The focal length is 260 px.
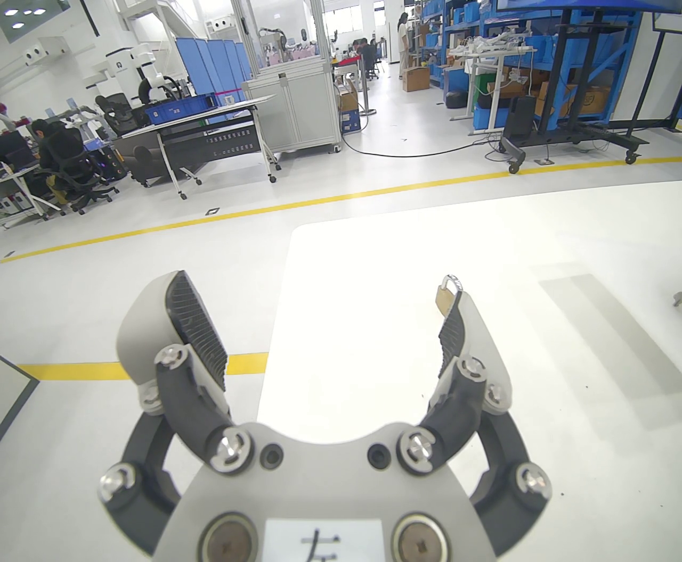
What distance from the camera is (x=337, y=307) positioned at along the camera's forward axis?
1.223 feet

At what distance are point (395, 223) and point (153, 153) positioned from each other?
12.883 ft

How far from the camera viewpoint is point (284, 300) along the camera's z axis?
15.75 inches

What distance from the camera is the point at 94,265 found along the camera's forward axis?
2194 mm

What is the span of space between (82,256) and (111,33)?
466.0 cm

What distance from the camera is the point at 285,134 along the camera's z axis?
294.6 cm

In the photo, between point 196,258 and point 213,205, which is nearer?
point 196,258

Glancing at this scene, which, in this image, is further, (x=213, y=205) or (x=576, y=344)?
(x=213, y=205)

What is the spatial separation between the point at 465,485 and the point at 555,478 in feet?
0.26

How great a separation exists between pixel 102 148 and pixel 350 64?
4138 millimetres

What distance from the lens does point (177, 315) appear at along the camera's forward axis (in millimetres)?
84

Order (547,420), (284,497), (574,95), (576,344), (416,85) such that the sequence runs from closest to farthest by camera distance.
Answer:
(284,497)
(547,420)
(576,344)
(574,95)
(416,85)

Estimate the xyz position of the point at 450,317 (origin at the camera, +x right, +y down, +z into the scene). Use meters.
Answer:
(0.052, 0.016, 0.112)

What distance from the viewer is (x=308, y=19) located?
8.497 feet

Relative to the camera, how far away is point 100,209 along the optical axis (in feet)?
10.86

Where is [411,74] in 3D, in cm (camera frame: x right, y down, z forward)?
(139.6, -366.7, 433.8)

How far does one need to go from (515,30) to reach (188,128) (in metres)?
3.62

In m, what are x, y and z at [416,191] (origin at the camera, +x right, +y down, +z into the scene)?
(0.684, -0.727, 2.054)

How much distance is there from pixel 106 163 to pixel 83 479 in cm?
486.8

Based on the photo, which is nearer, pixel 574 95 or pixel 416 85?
pixel 574 95

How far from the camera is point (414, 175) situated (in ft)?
7.42

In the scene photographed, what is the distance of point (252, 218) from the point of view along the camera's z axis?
7.405 feet

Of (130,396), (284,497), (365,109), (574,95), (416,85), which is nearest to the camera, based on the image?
(284,497)
